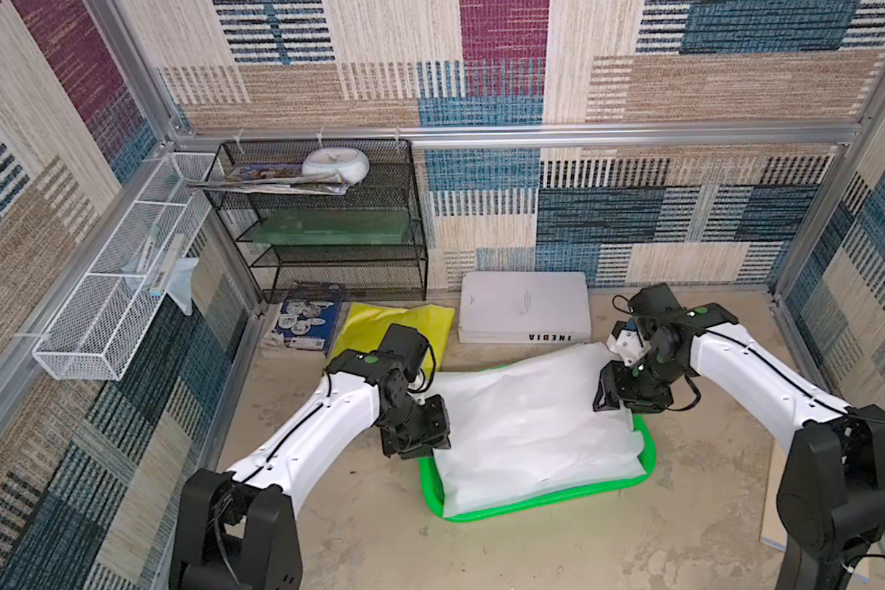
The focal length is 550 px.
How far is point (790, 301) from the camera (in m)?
1.243
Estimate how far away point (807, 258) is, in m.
1.165
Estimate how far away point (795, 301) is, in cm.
121.6
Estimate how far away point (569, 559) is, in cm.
87.3
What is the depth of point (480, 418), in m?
0.913
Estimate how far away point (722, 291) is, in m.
1.255
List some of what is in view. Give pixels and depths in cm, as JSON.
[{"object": "blue printed packet", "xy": [307, 325], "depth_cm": 113.9}, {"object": "white flat box", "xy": [499, 307], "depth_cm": 115.4}, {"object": "white round object on shelf", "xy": [351, 165], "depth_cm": 90.1}, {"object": "magazines on shelf", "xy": [275, 176], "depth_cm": 94.4}, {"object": "black wire shelf rack", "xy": [331, 219], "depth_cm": 108.7}]
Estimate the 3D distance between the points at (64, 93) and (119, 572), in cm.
67.7
